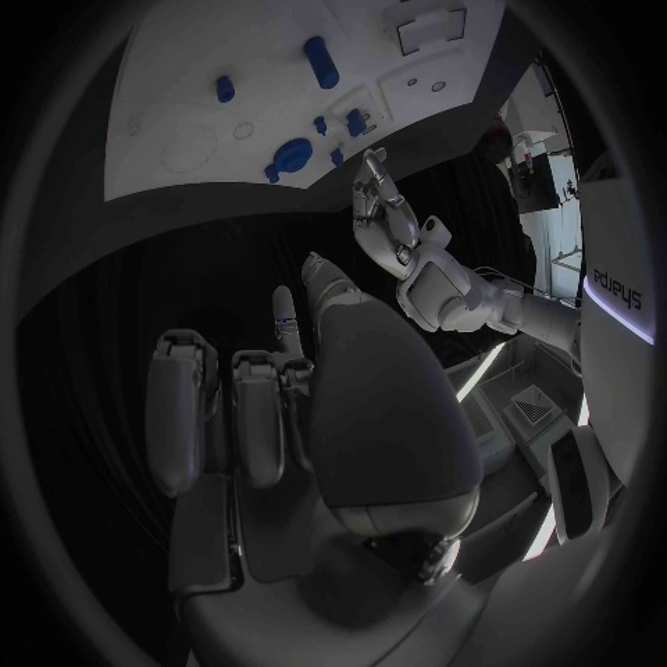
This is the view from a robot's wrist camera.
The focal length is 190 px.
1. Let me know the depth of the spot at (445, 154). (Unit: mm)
444 mm
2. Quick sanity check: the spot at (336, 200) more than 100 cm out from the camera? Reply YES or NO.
NO
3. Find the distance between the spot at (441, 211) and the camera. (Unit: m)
0.978 m
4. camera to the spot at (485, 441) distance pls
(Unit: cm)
158.0 cm
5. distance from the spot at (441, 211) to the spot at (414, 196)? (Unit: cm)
20.4 cm
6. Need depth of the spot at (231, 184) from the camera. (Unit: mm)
238 mm
